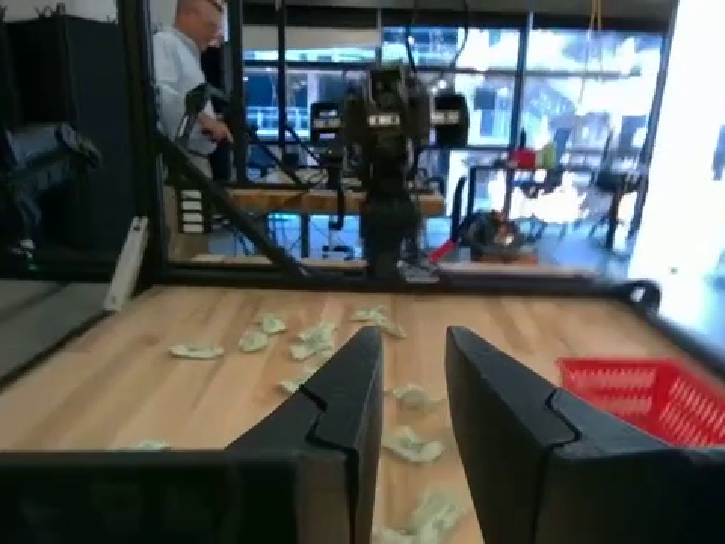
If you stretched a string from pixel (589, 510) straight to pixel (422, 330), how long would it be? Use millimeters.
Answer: Best guess: 585 millimeters.
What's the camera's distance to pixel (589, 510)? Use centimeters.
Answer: Estimated at 5.0 centimeters.
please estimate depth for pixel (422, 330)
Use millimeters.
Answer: 630 millimeters from the camera.
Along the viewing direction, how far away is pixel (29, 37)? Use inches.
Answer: The camera is 109.2 inches from pixel (29, 37).
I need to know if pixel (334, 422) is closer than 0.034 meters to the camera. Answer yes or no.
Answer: no
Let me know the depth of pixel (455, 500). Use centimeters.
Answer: The camera is 34.2 centimeters from pixel (455, 500).
